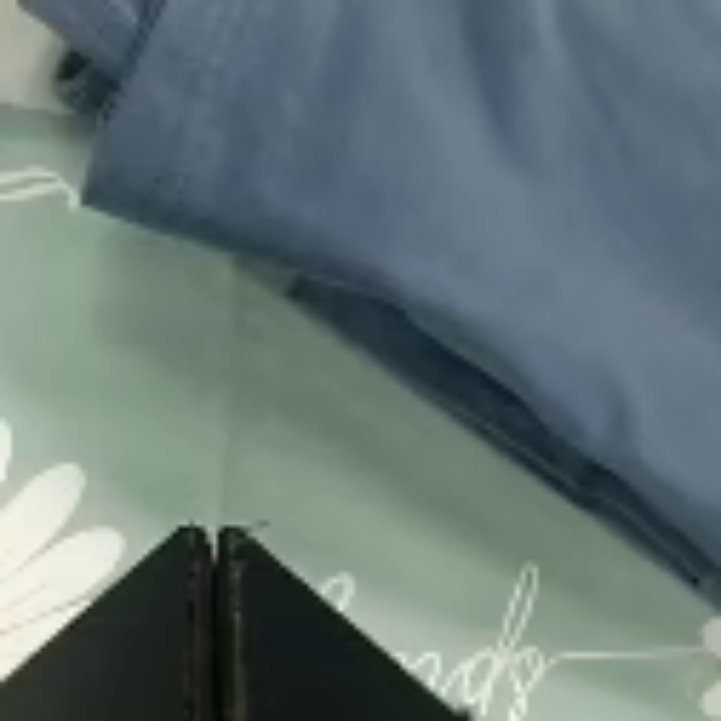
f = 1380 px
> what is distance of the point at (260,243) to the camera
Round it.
33 centimetres
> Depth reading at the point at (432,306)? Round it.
36 centimetres
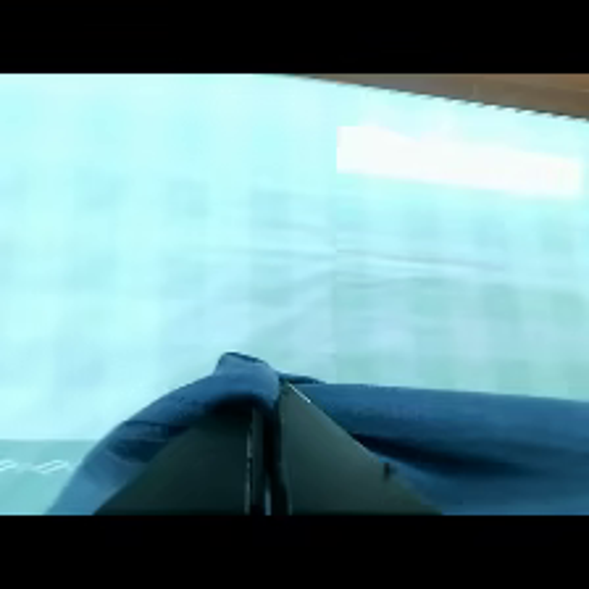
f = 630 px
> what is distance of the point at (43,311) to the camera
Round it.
49 centimetres
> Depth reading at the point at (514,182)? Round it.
66 centimetres
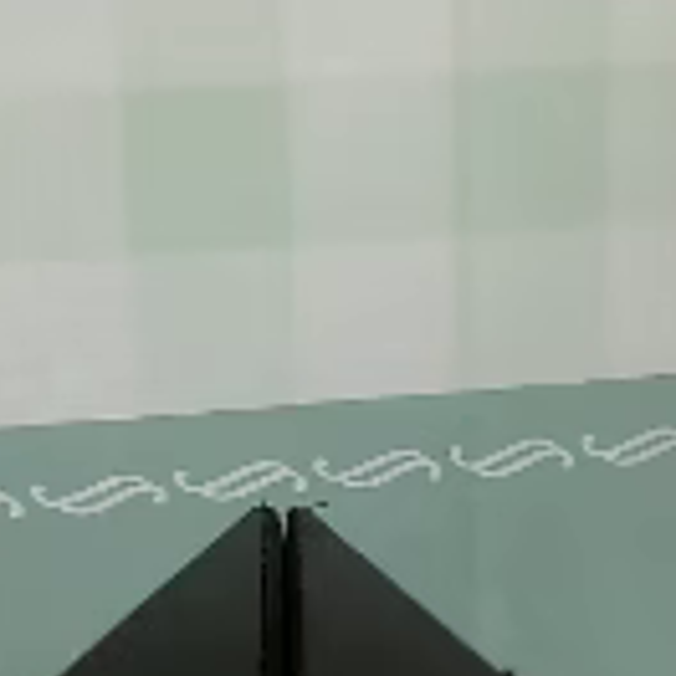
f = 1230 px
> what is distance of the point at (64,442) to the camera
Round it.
30 centimetres
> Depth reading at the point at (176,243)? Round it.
30 centimetres
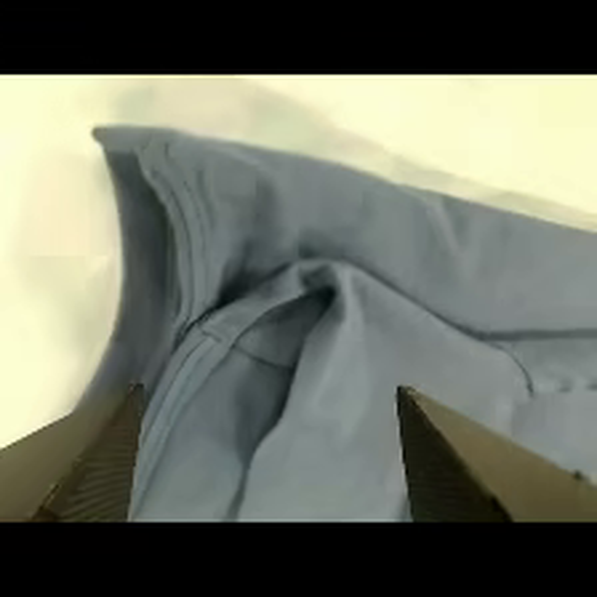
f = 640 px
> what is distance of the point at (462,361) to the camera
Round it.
37 centimetres
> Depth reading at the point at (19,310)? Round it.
25 centimetres
